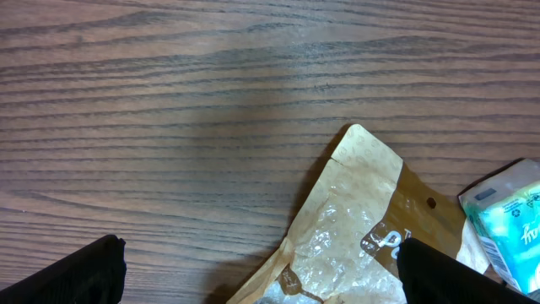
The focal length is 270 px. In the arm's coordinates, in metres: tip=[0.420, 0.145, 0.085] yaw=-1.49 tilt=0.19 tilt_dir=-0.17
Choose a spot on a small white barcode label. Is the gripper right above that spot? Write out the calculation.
Small white barcode label: at (488, 244)
Spot straight below the gripper: (261, 170)
Error right in the picture ≈ 0.151 m
Error up in the picture ≈ -0.046 m
Picture right, in the arm's axes = (cos(yaw), sin(yaw)) = (cos(-1.49), sin(-1.49)) = (0.081, -0.997)
Picture up, in the arm's axes = (-sin(yaw), cos(yaw)) = (0.997, 0.081)
Move = error right × picture right + error up × picture up = 0.151 × (0.081, -0.997) + (-0.046) × (0.997, 0.081) = (-0.034, -0.154) m
New position = tip + move = (0.420, 0.145) + (-0.034, -0.154) = (0.386, -0.009) m
Length of the move = √((-0.034)² + (-0.154)²) = 0.158 m
Lined up (within 0.02 m)? 0.158 ≥ 0.02, so no
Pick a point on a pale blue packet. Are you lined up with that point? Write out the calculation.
Pale blue packet: at (499, 202)
Spot straight below the gripper: (261, 170)
Error right in the picture ≈ 0.143 m
Error up in the picture ≈ -0.013 m
Picture right, in the arm's axes = (cos(yaw), sin(yaw)) = (cos(-1.49), sin(-1.49)) = (0.081, -0.997)
Picture up, in the arm's axes = (-sin(yaw), cos(yaw)) = (0.997, 0.081)
Move = error right × picture right + error up × picture up = 0.143 × (0.081, -0.997) + (-0.013) × (0.997, 0.081) = (-0.001, -0.144) m
New position = tip + move = (0.420, 0.145) + (-0.001, -0.144) = (0.419, 0.001) m
Length of the move = √((-0.001)² + (-0.144)²) = 0.144 m
Lined up (within 0.02 m)? 0.144 ≥ 0.02, so no
